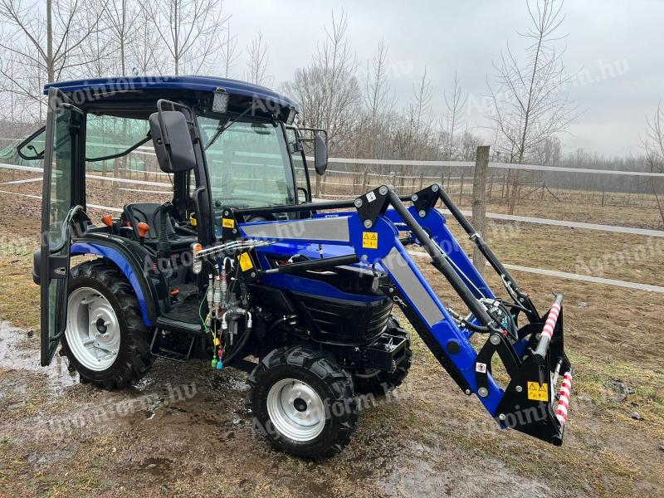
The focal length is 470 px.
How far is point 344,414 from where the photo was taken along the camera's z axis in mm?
2816

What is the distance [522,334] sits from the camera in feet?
10.8

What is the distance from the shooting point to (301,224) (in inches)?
121

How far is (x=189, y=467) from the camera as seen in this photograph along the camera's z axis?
2.89 metres

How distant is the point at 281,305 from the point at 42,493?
1.73m

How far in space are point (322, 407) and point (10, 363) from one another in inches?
124

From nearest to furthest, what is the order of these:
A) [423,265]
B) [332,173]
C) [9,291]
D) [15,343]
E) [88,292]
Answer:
1. [88,292]
2. [15,343]
3. [9,291]
4. [423,265]
5. [332,173]

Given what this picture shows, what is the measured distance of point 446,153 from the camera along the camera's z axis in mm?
17547

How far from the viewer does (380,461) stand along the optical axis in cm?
304

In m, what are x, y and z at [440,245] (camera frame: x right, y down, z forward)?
(0.84, -0.03, 3.60)

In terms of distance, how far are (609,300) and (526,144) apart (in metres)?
6.32

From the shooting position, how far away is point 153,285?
3469 millimetres

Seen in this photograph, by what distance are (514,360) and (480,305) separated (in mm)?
341

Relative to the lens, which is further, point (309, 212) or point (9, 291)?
point (9, 291)

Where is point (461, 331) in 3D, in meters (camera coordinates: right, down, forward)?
(0.77, 0.50, 2.80)

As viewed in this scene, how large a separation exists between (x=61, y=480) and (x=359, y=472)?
69.6 inches

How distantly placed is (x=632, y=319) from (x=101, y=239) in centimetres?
633

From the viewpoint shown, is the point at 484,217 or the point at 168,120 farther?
the point at 484,217

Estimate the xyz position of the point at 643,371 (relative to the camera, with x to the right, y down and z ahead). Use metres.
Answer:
(3.05, 1.20, 4.57)

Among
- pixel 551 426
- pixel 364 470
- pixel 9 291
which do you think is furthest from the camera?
pixel 9 291

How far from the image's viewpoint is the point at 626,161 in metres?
20.1

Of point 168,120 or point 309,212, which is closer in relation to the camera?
point 168,120

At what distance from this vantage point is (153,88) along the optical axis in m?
3.18
